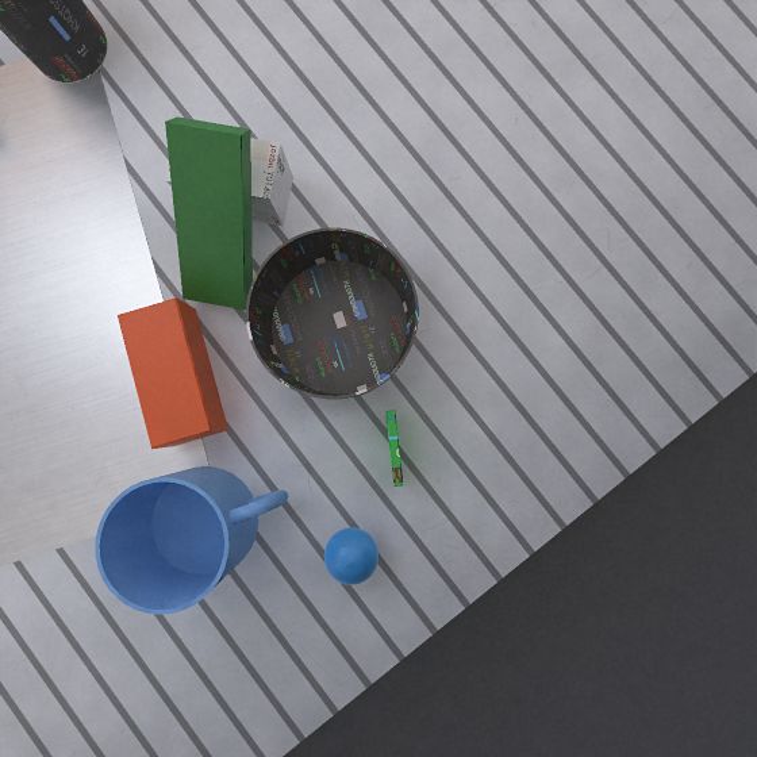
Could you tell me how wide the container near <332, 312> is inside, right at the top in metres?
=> 0.122 m
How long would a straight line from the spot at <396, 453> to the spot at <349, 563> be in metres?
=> 0.088 m
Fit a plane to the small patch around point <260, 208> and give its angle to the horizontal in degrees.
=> 90 degrees
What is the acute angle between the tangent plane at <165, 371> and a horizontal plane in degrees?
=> 0 degrees
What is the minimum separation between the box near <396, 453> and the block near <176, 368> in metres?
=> 0.132 m
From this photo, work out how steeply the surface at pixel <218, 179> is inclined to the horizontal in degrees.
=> 40 degrees
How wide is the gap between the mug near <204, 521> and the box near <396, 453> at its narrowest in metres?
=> 0.080 m
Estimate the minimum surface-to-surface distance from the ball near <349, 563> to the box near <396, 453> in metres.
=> 0.044 m
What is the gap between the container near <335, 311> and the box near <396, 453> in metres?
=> 0.019 m
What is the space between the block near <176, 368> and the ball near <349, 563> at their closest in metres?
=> 0.121 m
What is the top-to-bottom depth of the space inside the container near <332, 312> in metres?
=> 0.061 m
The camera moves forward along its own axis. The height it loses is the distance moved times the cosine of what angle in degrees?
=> 4 degrees
